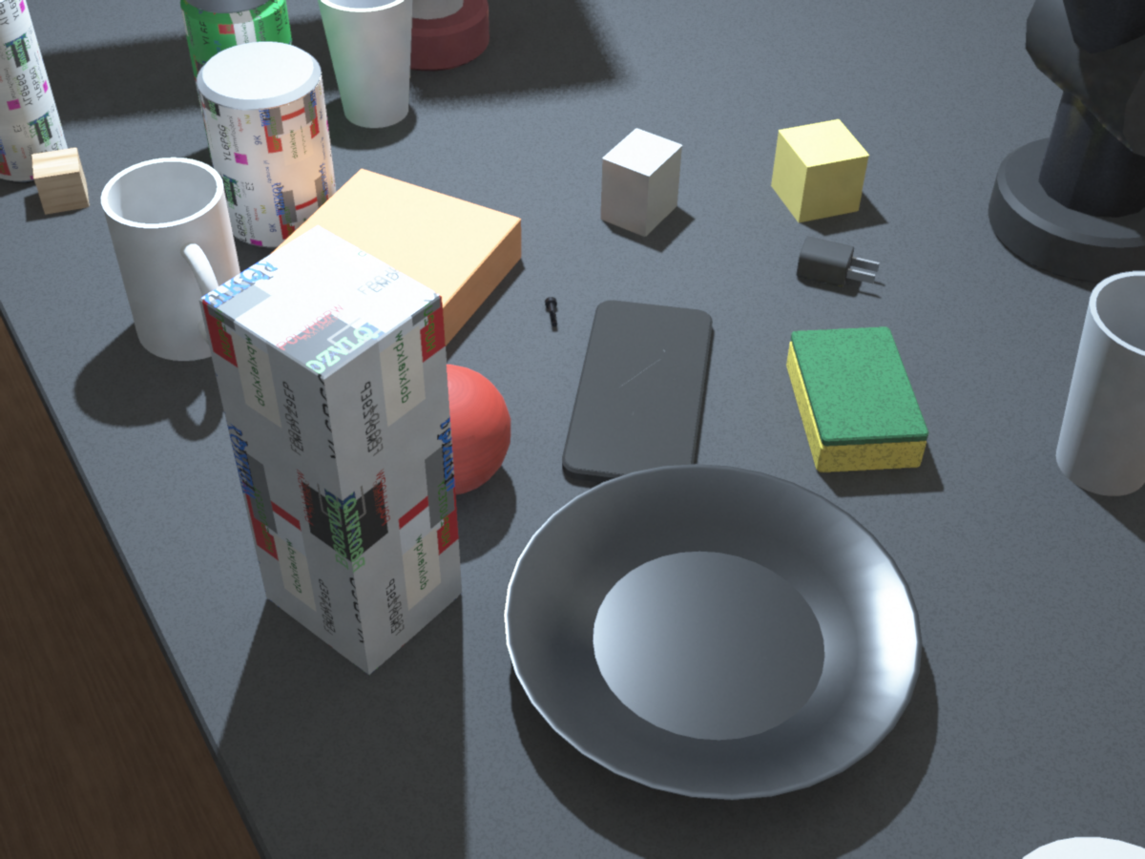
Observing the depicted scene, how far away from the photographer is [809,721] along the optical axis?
64.2cm

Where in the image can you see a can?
[267,138]

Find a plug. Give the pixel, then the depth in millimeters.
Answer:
(832, 262), 865 millimeters

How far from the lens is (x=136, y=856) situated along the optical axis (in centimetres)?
132.2

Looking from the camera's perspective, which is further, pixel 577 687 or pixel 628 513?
pixel 628 513

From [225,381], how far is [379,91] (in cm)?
44.3

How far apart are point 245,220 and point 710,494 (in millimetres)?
358

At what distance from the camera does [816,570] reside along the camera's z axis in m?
0.703

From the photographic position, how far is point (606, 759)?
0.607 m

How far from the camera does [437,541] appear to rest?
0.656m

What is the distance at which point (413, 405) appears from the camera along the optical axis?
585 mm

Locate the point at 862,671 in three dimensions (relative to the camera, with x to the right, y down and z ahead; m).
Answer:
(0.136, 0.114, 0.657)

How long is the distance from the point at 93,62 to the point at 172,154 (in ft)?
0.481

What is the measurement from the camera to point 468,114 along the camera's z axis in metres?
1.012

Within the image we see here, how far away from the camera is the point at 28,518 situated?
5.311 ft

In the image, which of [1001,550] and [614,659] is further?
[1001,550]

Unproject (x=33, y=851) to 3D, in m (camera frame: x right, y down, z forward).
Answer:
(-0.511, 0.401, 1.324)

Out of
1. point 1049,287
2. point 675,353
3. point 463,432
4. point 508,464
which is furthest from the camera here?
point 1049,287

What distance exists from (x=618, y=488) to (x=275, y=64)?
0.348 m
